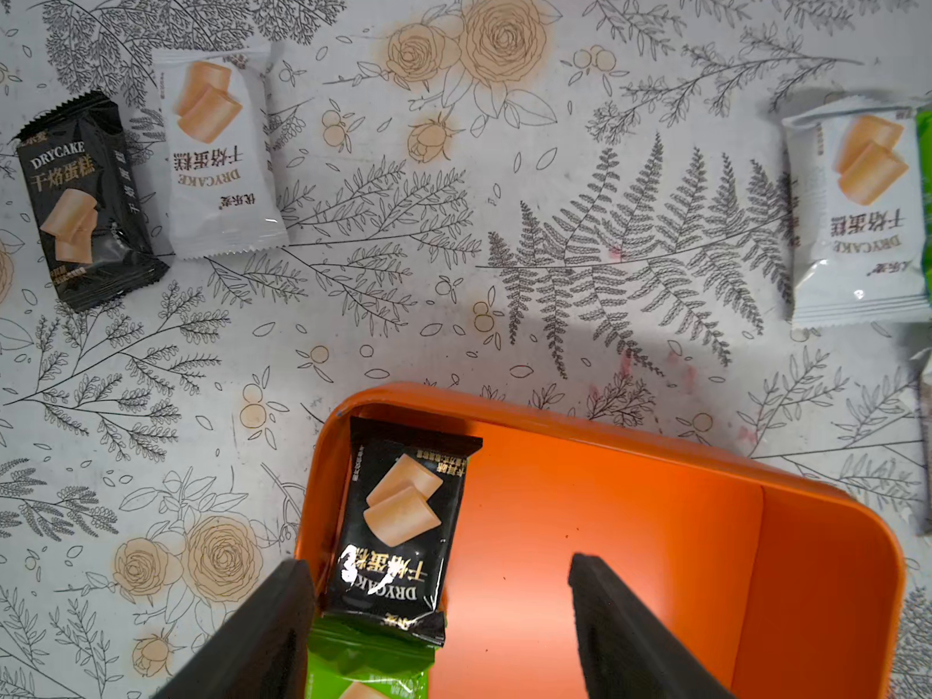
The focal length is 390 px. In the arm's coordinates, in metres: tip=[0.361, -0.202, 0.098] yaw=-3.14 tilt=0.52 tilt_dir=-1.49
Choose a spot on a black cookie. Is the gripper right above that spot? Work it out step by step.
Black cookie: at (400, 521)
Going straight down, the gripper lands at: (441, 499)
Offset right in the image ≈ -0.015 m
Offset up in the image ≈ -0.008 m
Image right, in the arm's axes = (cos(yaw), sin(yaw)) = (cos(-3.14), sin(-3.14)) = (-1.000, -0.002)
Image up, in the arm's axes = (-sin(yaw), cos(yaw)) = (0.002, -1.000)
Move = offset right × image right + offset up × image up = -0.015 × (-1.000, -0.002) + (-0.008) × (0.002, -1.000) = (0.015, 0.008) m
Target = tip + move = (0.361, -0.202) + (0.015, 0.008) = (0.376, -0.194) m
Distance to move = √(0.015² + 0.008²) = 0.017 m
Lined up (within 0.02 m)? 0.017 < 0.02, so yes
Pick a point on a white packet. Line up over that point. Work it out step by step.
White packet: at (218, 152)
Going straight down, the gripper lands at: (441, 499)
Offset right in the image ≈ -0.098 m
Offset up in the image ≈ 0.136 m
Image right, in the arm's axes = (cos(yaw), sin(yaw)) = (cos(-3.14), sin(-3.14)) = (-1.000, -0.002)
Image up, in the arm's axes = (-sin(yaw), cos(yaw)) = (0.002, -1.000)
Move = offset right × image right + offset up × image up = -0.098 × (-1.000, -0.002) + 0.136 × (0.002, -1.000) = (0.098, -0.136) m
Target = tip + move = (0.361, -0.202) + (0.098, -0.136) = (0.459, -0.338) m
Distance to move = √(0.098² + (-0.136)²) = 0.168 m
Lined up already (within 0.02 m)? 0.168 ≥ 0.02, so no
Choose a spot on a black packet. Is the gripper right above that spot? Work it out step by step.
Black packet: at (87, 200)
Going straight down, the gripper lands at: (441, 499)
Offset right in the image ≈ -0.159 m
Offset up in the image ≈ 0.118 m
Image right, in the arm's axes = (cos(yaw), sin(yaw)) = (cos(-3.14), sin(-3.14)) = (-1.000, -0.002)
Image up, in the arm's axes = (-sin(yaw), cos(yaw)) = (0.002, -1.000)
Move = offset right × image right + offset up × image up = -0.159 × (-1.000, -0.002) + 0.118 × (0.002, -1.000) = (0.159, -0.118) m
Target = tip + move = (0.361, -0.202) + (0.159, -0.118) = (0.520, -0.320) m
Distance to move = √(0.159² + (-0.118)²) = 0.198 m
Lined up (within 0.02 m)? 0.198 ≥ 0.02, so no
